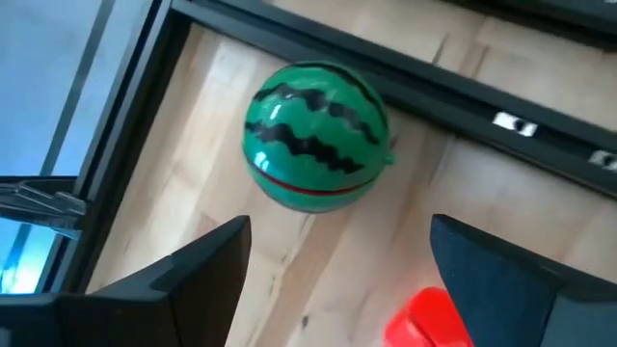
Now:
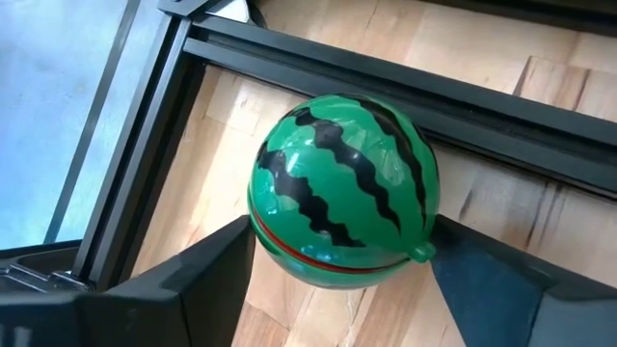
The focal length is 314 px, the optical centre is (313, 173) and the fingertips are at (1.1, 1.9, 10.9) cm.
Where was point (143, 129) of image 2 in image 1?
[133, 79]
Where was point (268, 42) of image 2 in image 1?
[242, 6]
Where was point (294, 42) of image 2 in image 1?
[265, 7]
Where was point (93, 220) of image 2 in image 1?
[87, 157]
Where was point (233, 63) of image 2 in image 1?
[215, 22]
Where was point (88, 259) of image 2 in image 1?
[85, 184]
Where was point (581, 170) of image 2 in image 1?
[472, 123]
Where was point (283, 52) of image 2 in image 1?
[255, 15]
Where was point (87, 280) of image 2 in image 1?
[85, 199]
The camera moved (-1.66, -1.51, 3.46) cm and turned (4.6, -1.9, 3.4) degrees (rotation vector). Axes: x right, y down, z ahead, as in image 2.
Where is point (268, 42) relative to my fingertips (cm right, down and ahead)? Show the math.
Same point in image 1: (242, 6)
Lens distortion: small
Without the rotation = (242, 6) rotated by (-4.6, 1.9, -3.4) degrees = (247, 42)
Parallax in x = 247 − 268 = -21 px
Pixels from centre = 247 − 313 = -66 px
Depth = (focal length × move right − pixels from centre × move ahead) / parallax = (314 × (-1.66) − (-66) × 3.46) / (-21) = (-521.24 − (-228.36)) / (-21) = -292.88 / (-21) = 13.9 cm
Right of the camera = (x − centre x) × depth / focal length = (268 − 313) × 13.9 / 314 = -2.0 cm
Down from the camera = (y − centre y) × depth / focal length = (42 − 173) × 13.9 / 314 = -5.8 cm
Offset = (right, down, depth) − fingertips = (-2.0, -5.8, 13.9) − (1.1, 1.9, 10.9) = (-3.1, -7.7, 3.0) cm
Between the fingers? no
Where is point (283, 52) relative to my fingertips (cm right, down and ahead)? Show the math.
Same point in image 1: (255, 15)
Lens distortion: small
Without the rotation = (255, 15) rotated by (-4.6, 1.9, -3.4) degrees = (259, 49)
Parallax in x = 259 − 283 = -24 px
Pixels from centre = 259 − 313 = -54 px
Depth = (focal length × move right − pixels from centre × move ahead) / parallax = (314 × (-1.66) − (-54) × 3.46) / (-24) = (-521.24 − (-186.84)) / (-24) = -334.4 / (-24) = 13.9 cm
Right of the camera = (x − centre x) × depth / focal length = (283 − 313) × 13.9 / 314 = -1.3 cm
Down from the camera = (y − centre y) × depth / focal length = (52 − 173) × 13.9 / 314 = -5.4 cm
Offset = (right, down, depth) − fingertips = (-1.3, -5.4, 13.9) − (1.1, 1.9, 10.9) = (-2.4, -7.3, 3.0) cm
Between the fingers? no
